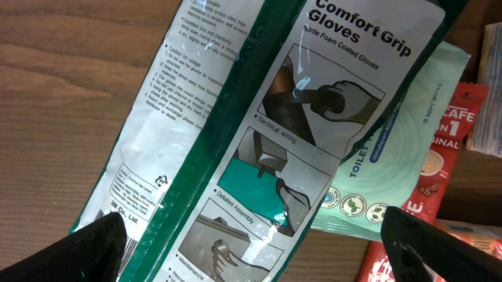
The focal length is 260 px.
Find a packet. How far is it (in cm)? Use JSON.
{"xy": [307, 70], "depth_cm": 12.7}
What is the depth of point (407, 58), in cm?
12.0
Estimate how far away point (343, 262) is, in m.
0.177
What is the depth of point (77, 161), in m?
0.178
